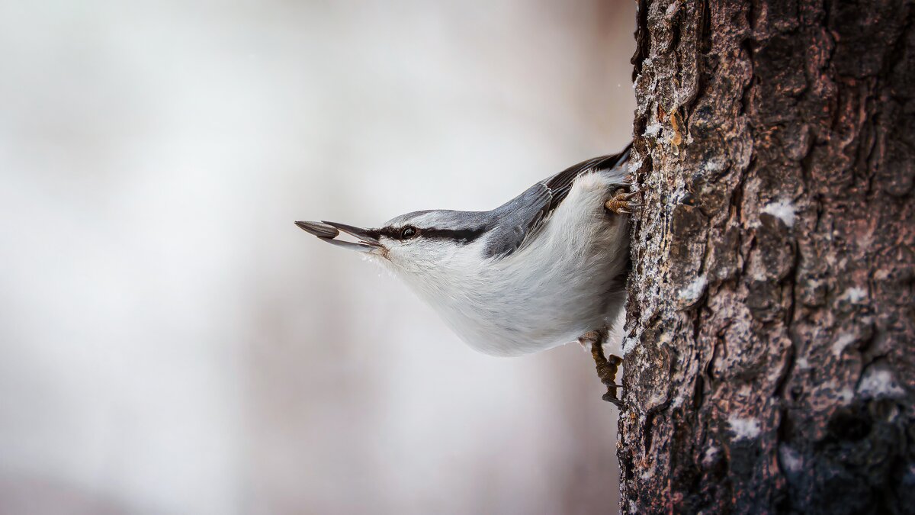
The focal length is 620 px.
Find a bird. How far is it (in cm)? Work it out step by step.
Pixel: (518, 261)
Edges: (301, 228), (627, 259)
Size in the image = sqrt((627 - 301)^2 + (259 - 228)^2) = 327 px
Physical size: about 10.5 cm
Depth = focal length * physical size / size in the image = 620 * 10.5 / 327 = 19.9 cm
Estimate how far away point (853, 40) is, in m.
0.127
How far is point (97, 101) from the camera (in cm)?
28.8
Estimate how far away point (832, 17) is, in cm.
12.9
